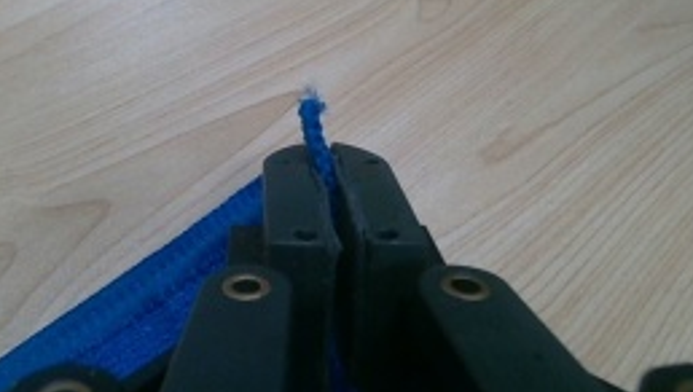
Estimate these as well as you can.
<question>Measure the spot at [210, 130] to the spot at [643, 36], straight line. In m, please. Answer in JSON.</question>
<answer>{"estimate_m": 0.193}</answer>
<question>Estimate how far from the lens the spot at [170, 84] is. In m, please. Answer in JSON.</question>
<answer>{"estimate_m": 0.173}</answer>
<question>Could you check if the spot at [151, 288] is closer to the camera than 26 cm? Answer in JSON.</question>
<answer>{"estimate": true}</answer>
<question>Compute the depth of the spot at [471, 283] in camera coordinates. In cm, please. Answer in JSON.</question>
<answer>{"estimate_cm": 7.7}</answer>
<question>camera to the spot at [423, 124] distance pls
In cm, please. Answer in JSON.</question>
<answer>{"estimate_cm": 19.7}</answer>
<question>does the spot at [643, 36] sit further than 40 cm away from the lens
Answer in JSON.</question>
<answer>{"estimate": false}</answer>
